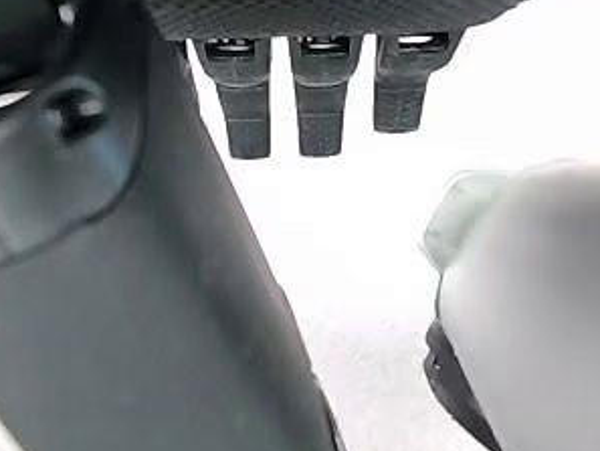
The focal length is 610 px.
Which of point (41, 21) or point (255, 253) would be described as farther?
point (255, 253)

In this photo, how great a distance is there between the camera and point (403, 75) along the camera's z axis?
0.145 m

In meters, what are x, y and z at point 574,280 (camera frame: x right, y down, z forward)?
(0.046, 0.009, 0.106)

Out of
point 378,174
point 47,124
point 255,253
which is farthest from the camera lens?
point 378,174

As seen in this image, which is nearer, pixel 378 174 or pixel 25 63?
pixel 25 63

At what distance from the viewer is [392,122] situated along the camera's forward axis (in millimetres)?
174

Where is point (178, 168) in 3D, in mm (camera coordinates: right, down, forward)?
(-12, -6, 60)

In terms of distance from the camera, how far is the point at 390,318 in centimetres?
50.8

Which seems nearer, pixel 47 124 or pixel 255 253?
pixel 47 124

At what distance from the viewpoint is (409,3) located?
2.97 inches

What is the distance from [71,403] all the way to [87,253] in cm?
1.8

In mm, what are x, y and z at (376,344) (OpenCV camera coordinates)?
(63, 98, 512)

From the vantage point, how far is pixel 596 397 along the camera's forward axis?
0.313 ft

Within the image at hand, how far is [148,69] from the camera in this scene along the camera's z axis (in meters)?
0.059

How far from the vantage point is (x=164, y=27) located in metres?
0.077

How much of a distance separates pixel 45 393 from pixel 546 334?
8.2 centimetres

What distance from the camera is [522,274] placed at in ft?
0.376

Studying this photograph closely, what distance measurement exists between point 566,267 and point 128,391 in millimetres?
78

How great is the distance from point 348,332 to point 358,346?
1.4 cm

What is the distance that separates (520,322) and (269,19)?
0.070 metres

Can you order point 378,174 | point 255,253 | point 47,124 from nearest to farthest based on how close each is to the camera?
1. point 47,124
2. point 255,253
3. point 378,174

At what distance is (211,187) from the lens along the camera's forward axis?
0.214ft
